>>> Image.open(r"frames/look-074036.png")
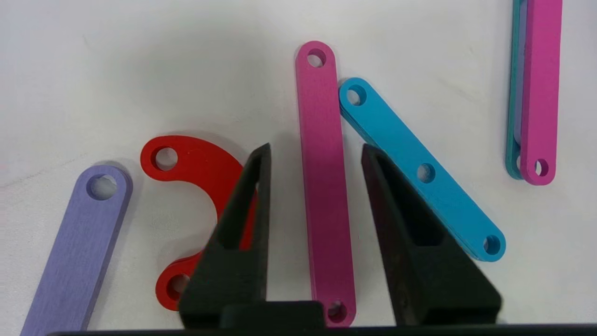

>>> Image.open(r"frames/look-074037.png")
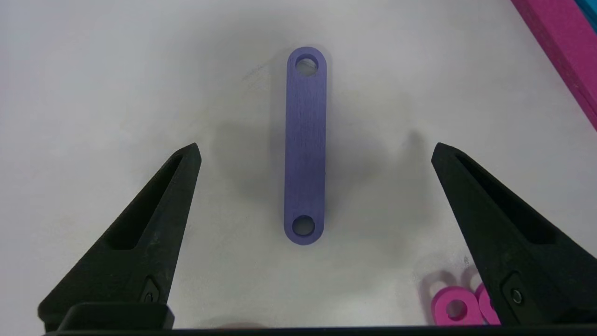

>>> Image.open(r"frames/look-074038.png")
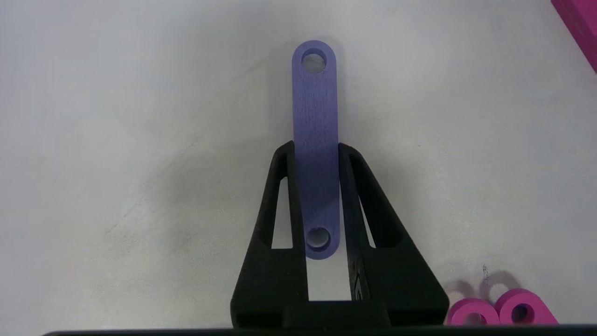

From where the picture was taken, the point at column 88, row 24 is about 130 mm away.
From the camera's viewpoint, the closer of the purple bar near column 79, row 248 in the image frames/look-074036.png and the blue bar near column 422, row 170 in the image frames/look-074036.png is the purple bar.
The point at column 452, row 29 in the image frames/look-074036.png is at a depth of 168 mm.
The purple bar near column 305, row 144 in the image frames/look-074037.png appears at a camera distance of 133 mm.
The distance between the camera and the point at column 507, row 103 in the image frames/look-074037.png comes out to 143 mm.
